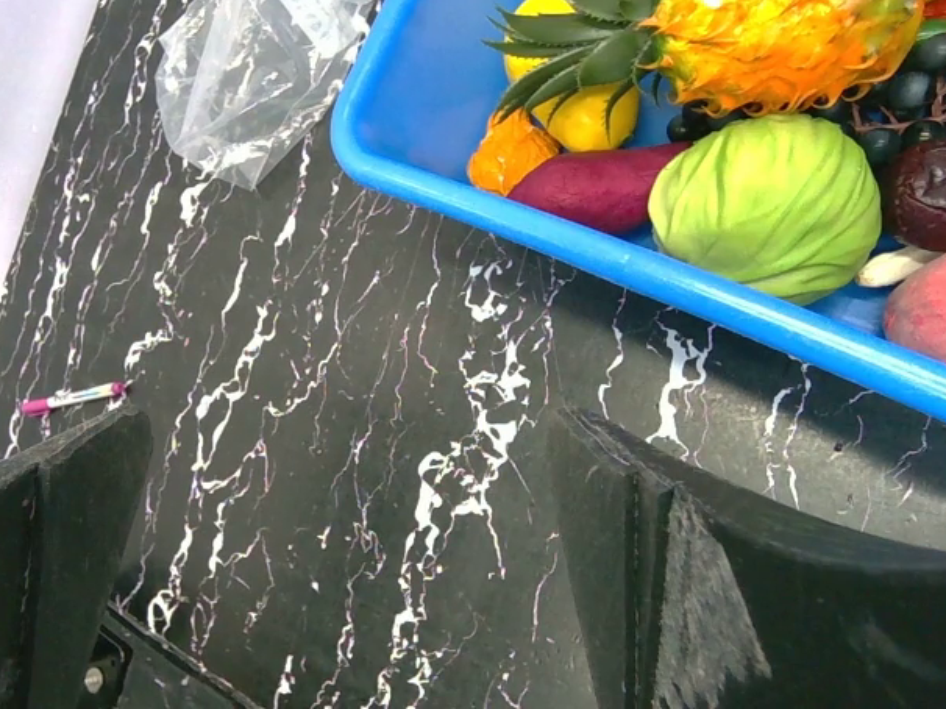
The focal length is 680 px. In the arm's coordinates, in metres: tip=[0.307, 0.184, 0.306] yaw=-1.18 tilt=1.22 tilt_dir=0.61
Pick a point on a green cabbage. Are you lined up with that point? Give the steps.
Green cabbage: at (765, 216)
Where the gripper would land if it went straight down: (623, 487)
Error right in the image ≈ 0.093 m
Error up in the image ≈ 0.107 m
Image right, in the arm's axes = (cos(yaw), sin(yaw)) = (cos(-1.18), sin(-1.18)) = (0.381, -0.925)
Image up, in the arm's axes = (-sin(yaw), cos(yaw)) = (0.925, 0.381)
Move = error right * image right + error up * image up = 0.093 * (0.381, -0.925) + 0.107 * (0.925, 0.381) = (0.134, -0.045) m
New position = tip + move = (0.307, 0.184) + (0.134, -0.045) = (0.441, 0.139) m
Length of the move = sqrt(0.134^2 + (-0.045)^2) = 0.141 m
Lined up (within 0.02 m)? 0.141 >= 0.02, so no
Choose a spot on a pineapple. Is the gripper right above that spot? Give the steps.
Pineapple: at (765, 33)
Where the gripper would land if it went straight down: (623, 487)
Error right in the image ≈ 0.103 m
Error up in the image ≈ 0.165 m
Image right, in the arm's axes = (cos(yaw), sin(yaw)) = (cos(-1.18), sin(-1.18)) = (0.381, -0.925)
Image up, in the arm's axes = (-sin(yaw), cos(yaw)) = (0.925, 0.381)
Move = error right * image right + error up * image up = 0.103 * (0.381, -0.925) + 0.165 * (0.925, 0.381) = (0.192, -0.032) m
New position = tip + move = (0.307, 0.184) + (0.192, -0.032) = (0.499, 0.152) m
Length of the move = sqrt(0.192^2 + (-0.032)^2) = 0.195 m
Lined up (within 0.02 m)? 0.195 >= 0.02, so no
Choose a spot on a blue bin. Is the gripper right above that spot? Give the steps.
Blue bin: at (425, 83)
Where the gripper would land if it went straight down: (623, 487)
Error right in the image ≈ -0.071 m
Error up in the image ≈ 0.239 m
Image right, in the arm's axes = (cos(yaw), sin(yaw)) = (cos(-1.18), sin(-1.18)) = (0.381, -0.925)
Image up, in the arm's axes = (-sin(yaw), cos(yaw)) = (0.925, 0.381)
Move = error right * image right + error up * image up = -0.071 * (0.381, -0.925) + 0.239 * (0.925, 0.381) = (0.194, 0.157) m
New position = tip + move = (0.307, 0.184) + (0.194, 0.157) = (0.501, 0.341) m
Length of the move = sqrt(0.194^2 + 0.157^2) = 0.250 m
Lined up (within 0.02 m)? 0.250 >= 0.02, so no
